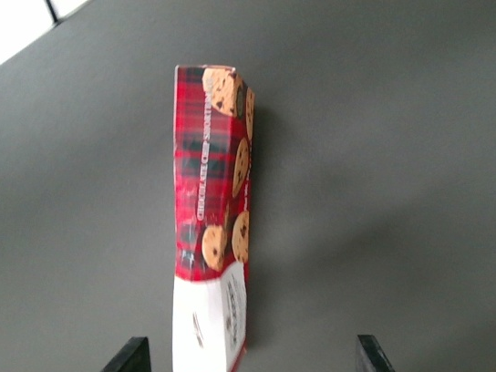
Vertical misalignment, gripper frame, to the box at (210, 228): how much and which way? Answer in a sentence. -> In the end effector frame, the vertical misalignment between the approach axis and the box at (210, 228) is 1.4in up.
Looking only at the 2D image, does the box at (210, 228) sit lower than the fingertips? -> No.
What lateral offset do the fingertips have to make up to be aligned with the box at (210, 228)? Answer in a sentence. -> The lateral offset of the box at (210, 228) from the gripper fingertips is 1.3in left.
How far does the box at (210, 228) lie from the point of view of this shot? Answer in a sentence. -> The distance between the lens and the box at (210, 228) is 9.4in.
